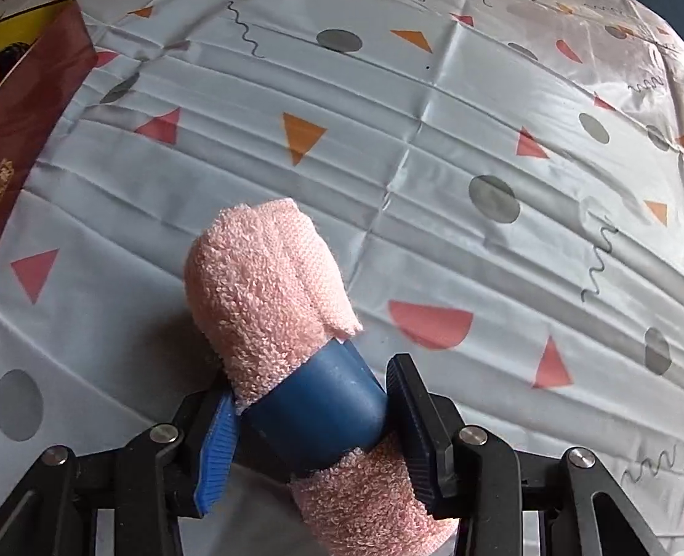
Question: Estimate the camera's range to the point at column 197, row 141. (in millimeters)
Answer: 170

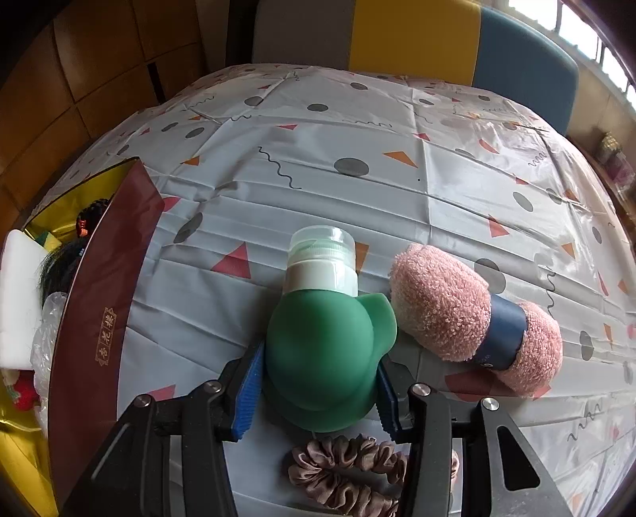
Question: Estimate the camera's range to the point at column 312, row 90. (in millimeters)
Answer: 315

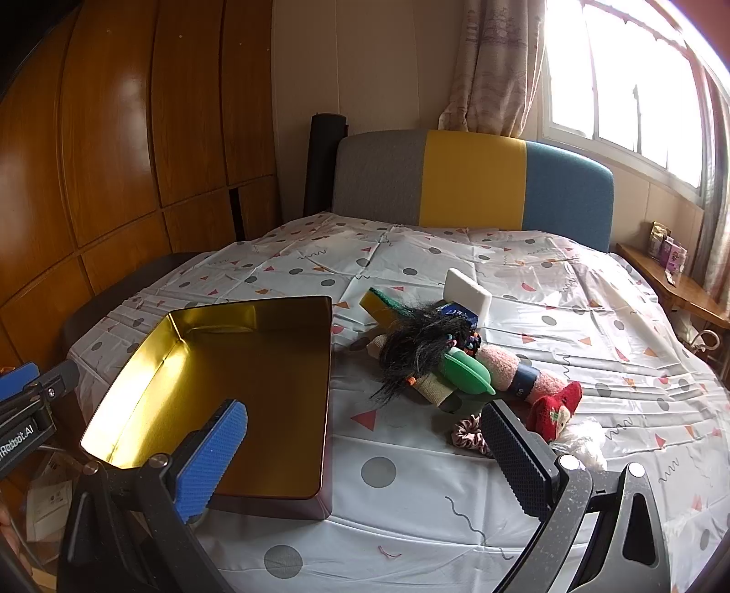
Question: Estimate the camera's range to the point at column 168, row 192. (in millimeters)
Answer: 829

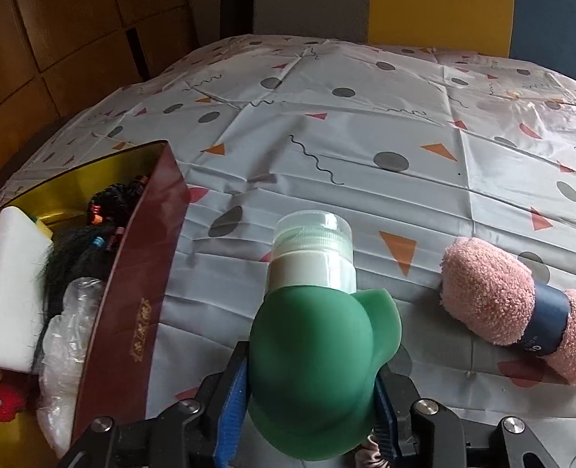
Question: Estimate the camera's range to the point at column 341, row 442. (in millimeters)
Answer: 81

